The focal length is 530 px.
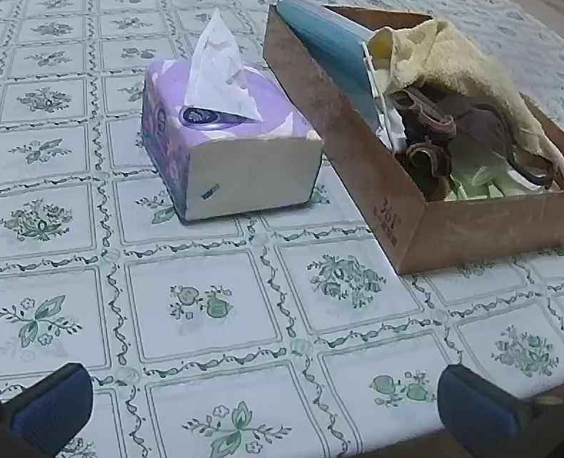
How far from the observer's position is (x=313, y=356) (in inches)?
11.95

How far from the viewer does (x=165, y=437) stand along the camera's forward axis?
0.826ft

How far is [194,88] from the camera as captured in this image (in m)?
0.344

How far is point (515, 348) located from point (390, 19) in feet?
1.409

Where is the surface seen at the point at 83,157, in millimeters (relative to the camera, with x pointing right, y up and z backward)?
(-157, 58, -400)

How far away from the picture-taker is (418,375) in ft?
1.005

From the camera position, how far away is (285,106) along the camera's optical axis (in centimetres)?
37.3

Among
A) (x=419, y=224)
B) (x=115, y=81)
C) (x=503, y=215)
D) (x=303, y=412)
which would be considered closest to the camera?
(x=303, y=412)

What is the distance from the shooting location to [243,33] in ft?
2.024

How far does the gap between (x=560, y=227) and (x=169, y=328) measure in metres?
0.319

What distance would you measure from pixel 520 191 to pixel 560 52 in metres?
0.659

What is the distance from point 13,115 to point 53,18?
0.765 ft

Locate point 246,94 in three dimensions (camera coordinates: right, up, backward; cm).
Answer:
(-2.5, 9.4, -36.5)

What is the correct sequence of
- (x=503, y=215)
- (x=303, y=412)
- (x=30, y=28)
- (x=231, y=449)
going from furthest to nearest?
(x=30, y=28) > (x=503, y=215) > (x=303, y=412) > (x=231, y=449)

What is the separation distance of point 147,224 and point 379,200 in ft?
0.537

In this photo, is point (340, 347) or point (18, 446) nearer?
point (18, 446)

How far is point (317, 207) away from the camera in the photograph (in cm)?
39.8

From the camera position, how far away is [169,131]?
0.361 m

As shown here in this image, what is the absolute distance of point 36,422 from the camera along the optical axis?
0.338 ft

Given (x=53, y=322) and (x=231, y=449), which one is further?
(x=53, y=322)

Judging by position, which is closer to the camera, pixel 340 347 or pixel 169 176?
pixel 340 347

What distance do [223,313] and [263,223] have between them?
0.085 m

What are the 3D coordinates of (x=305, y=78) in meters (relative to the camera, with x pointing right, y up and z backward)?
(0.021, 0.137, -0.471)
